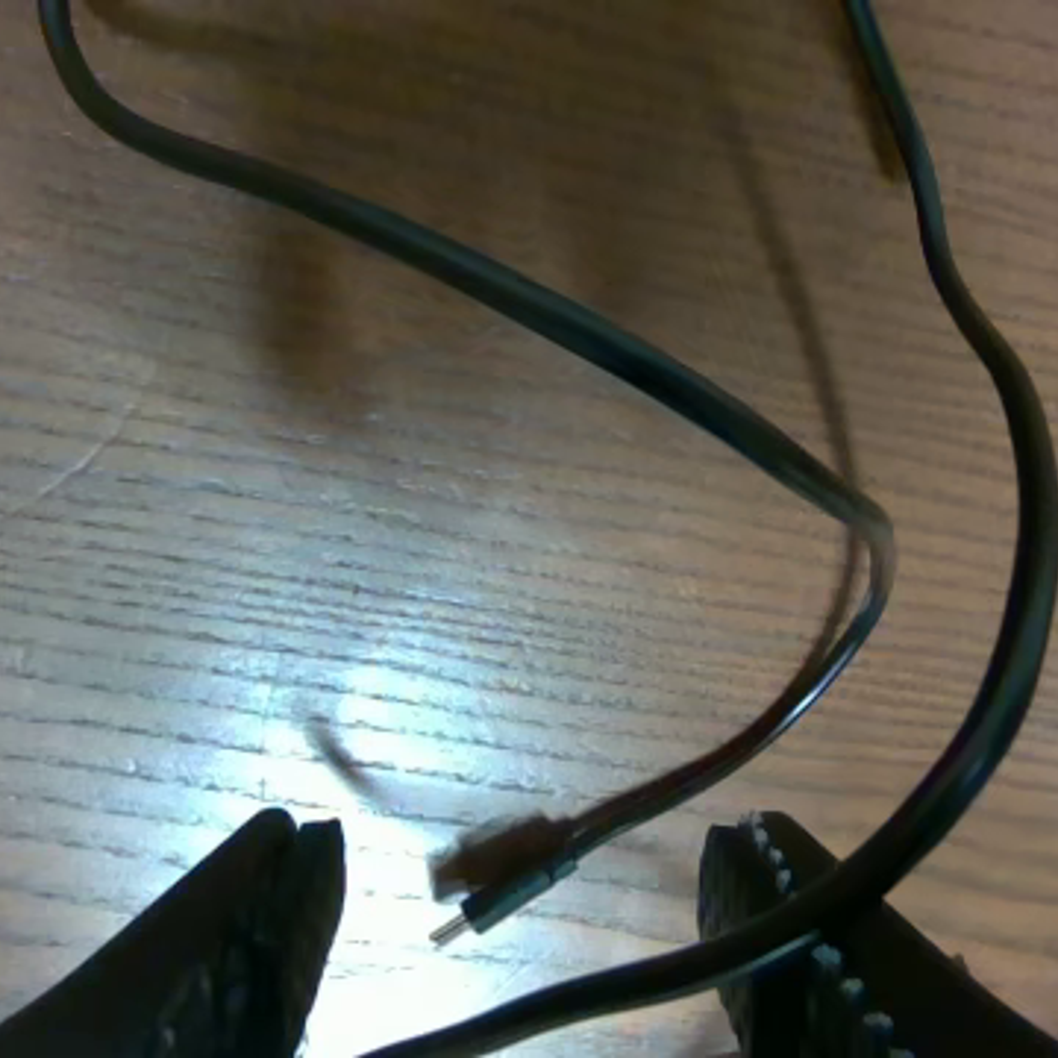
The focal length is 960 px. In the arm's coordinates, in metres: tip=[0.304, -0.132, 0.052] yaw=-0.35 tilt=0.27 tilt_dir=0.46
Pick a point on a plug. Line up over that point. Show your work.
Plug: pixel (506, 862)
Going straight down, the gripper lands at: (446, 637)
Error right in the image ≈ 0.010 m
Error up in the image ≈ -0.044 m
Image right, in the arm's axes = (cos(yaw), sin(yaw)) = (cos(-0.35), sin(-0.35)) = (0.939, -0.343)
Image up, in the arm's axes = (-sin(yaw), cos(yaw)) = (0.343, 0.939)
Move = error right × image right + error up × image up = 0.010 × (0.939, -0.343) + (-0.044) × (0.343, 0.939) = (-0.006, -0.045) m
Goal = tip + move = (0.304, -0.132) + (-0.006, -0.045) = (0.298, -0.177) m
Length of the move = √((-0.006)² + (-0.045)²) = 0.045 m
Lined up before the move (within 0.02 m)? 0.045 ≥ 0.02, so no
